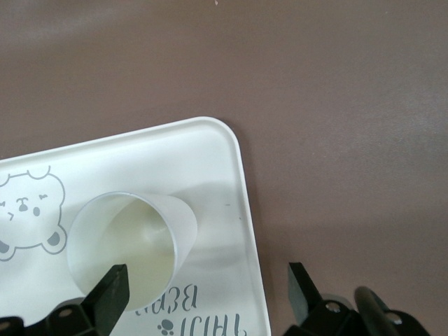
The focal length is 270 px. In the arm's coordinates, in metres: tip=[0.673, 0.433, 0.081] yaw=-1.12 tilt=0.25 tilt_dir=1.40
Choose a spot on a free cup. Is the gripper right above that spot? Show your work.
Free cup: pixel (147, 232)
Spot straight below the gripper: (230, 238)
Gap right in the picture ≈ -0.079 m
Gap up in the picture ≈ 0.004 m
Picture right, in the arm's axes = (cos(yaw), sin(yaw)) = (cos(-1.12), sin(-1.12)) = (0.436, -0.900)
Picture up, in the arm's axes = (-sin(yaw), cos(yaw)) = (0.900, 0.436)
Move = gap right × picture right + gap up × picture up = -0.079 × (0.436, -0.900) + 0.004 × (0.900, 0.436) = (-0.031, 0.073) m
Goal = tip + move = (0.673, 0.433) + (-0.031, 0.073) = (0.642, 0.506) m
Distance to move = √((-0.031)² + 0.073²) = 0.079 m
Lined up (within 0.02 m)? 0.079 ≥ 0.02, so no
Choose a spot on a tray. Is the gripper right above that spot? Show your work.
Tray: pixel (187, 159)
Spot straight below the gripper: (230, 238)
Gap right in the picture ≈ -0.040 m
Gap up in the picture ≈ 0.071 m
Picture right, in the arm's axes = (cos(yaw), sin(yaw)) = (cos(-1.12), sin(-1.12)) = (0.436, -0.900)
Picture up, in the arm's axes = (-sin(yaw), cos(yaw)) = (0.900, 0.436)
Move = gap right × picture right + gap up × picture up = -0.040 × (0.436, -0.900) + 0.071 × (0.900, 0.436) = (0.046, 0.067) m
Goal = tip + move = (0.673, 0.433) + (0.046, 0.067) = (0.719, 0.500) m
Distance to move = √(0.046² + 0.067²) = 0.081 m
Lined up (within 0.02 m)? 0.081 ≥ 0.02, so no
